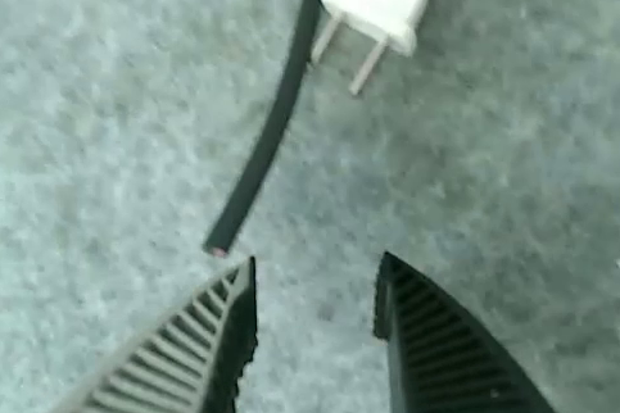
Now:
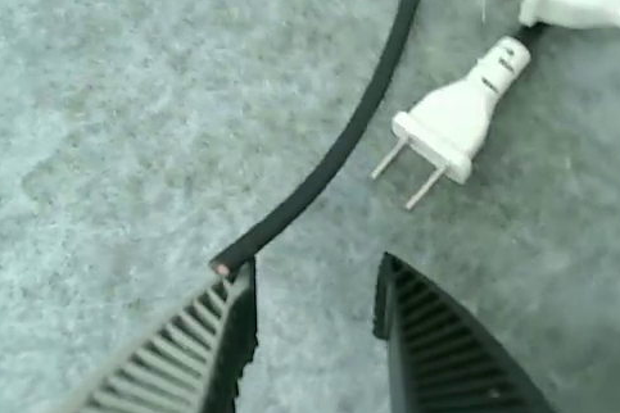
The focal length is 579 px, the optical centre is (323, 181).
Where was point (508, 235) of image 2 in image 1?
[471, 105]
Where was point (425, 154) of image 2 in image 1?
[363, 29]
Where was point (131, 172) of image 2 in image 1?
[58, 108]
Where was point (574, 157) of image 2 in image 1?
[531, 4]
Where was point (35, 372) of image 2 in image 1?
[9, 332]
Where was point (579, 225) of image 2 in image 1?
[545, 80]
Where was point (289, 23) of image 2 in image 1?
out of view
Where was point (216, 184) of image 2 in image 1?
[149, 105]
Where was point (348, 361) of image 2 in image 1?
[320, 266]
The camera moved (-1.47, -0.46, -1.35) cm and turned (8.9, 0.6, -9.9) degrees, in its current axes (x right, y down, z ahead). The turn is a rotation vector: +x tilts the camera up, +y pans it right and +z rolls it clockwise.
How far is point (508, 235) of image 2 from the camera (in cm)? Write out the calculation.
Same point in image 1: (471, 105)
Lens distortion: small
Without the rotation = (471, 105) rotated by (-8.9, -0.6, 9.9) degrees = (467, 221)
Parallax in x = 467 - 508 = -41 px
Pixels from centre = 467 - 323 = 144 px
Depth = (focal length * move right - pixels from centre * move ahead) / parallax = (579 * (-1.47) - 144 * (-1.35)) / (-41) = (-851.13 - (-194.4)) / (-41) = -656.73 / (-41) = 16.0 cm
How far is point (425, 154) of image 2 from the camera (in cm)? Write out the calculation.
Same point in image 1: (363, 29)
Lens distortion: small
Without the rotation = (363, 29) rotated by (-8.9, -0.6, 9.9) degrees = (373, 130)
Parallax in x = 373 - 425 = -52 px
Pixels from centre = 373 - 323 = 50 px
Depth = (focal length * move right - pixels from centre * move ahead) / parallax = (579 * (-1.47) - 50 * (-1.35)) / (-52) = (-851.13 - (-67.5)) / (-52) = -783.63 / (-52) = 15.1 cm
